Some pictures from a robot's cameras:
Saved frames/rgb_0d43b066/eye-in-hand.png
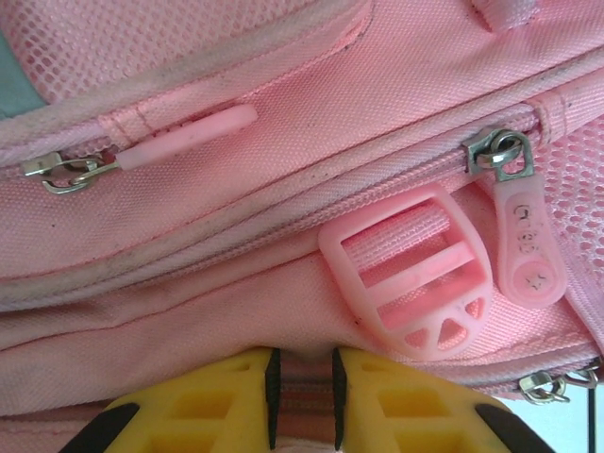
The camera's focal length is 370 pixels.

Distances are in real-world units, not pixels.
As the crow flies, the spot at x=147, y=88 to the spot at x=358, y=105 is 4.4 cm.
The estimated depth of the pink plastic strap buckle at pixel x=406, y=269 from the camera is 8.4 cm.
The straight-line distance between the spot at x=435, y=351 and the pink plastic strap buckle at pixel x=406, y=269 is 2.0 cm.
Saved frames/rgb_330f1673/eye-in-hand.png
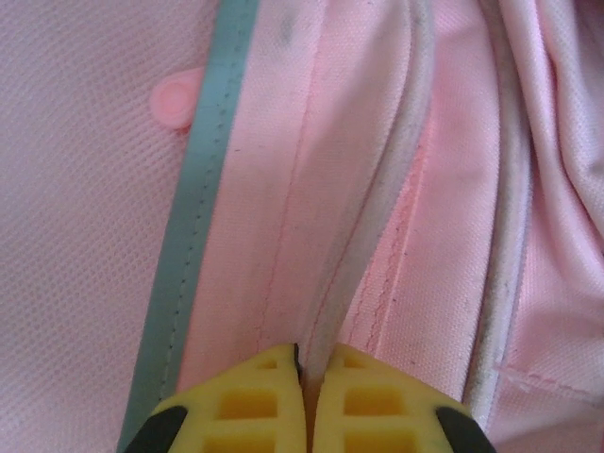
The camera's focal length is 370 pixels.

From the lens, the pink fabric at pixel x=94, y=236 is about 9.2 cm away.
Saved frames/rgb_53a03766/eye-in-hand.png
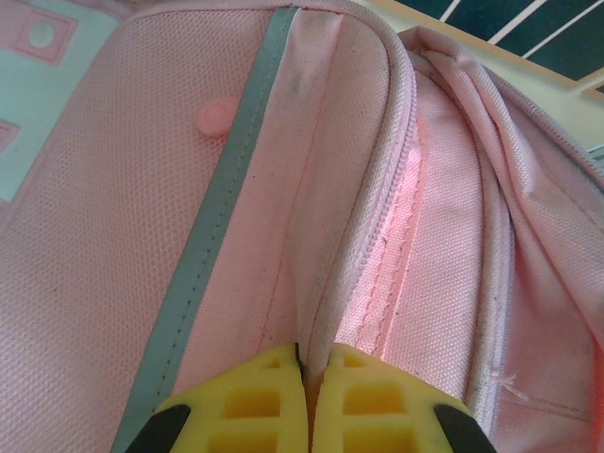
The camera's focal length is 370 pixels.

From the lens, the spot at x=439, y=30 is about 35.5 cm away.
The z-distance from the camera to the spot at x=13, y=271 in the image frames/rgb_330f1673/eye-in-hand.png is 8.9 cm.
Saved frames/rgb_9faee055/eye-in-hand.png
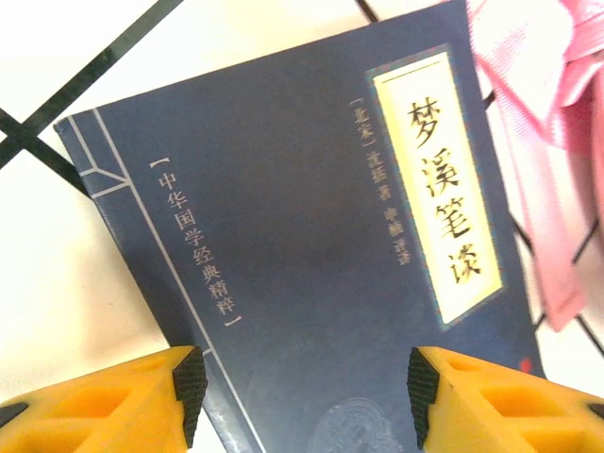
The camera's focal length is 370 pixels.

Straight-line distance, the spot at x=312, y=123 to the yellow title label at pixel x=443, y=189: 5.5 cm.
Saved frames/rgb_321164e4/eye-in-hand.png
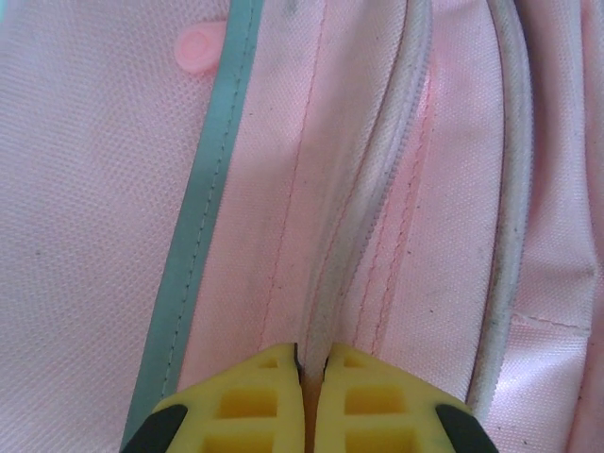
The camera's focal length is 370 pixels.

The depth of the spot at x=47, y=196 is 11.0 cm.
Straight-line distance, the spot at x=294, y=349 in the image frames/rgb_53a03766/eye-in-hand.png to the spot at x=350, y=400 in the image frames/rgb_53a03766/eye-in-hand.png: 2.0 cm.
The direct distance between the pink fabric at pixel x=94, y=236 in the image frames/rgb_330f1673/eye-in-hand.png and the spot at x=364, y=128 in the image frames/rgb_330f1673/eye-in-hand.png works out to 7.3 cm.
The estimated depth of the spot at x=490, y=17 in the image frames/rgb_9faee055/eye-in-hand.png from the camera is 14.1 cm.
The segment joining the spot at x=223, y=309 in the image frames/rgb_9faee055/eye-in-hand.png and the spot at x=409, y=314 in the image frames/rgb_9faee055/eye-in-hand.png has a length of 6.6 cm.
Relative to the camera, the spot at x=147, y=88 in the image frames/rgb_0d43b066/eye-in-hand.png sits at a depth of 7.3 cm.
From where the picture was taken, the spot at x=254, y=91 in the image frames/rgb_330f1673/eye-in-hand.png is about 9.3 cm away.
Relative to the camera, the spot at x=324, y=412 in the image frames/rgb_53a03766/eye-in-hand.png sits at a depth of 6.2 cm.
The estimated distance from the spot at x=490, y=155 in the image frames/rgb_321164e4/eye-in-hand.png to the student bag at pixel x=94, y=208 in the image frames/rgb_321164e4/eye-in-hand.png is 11.3 cm.
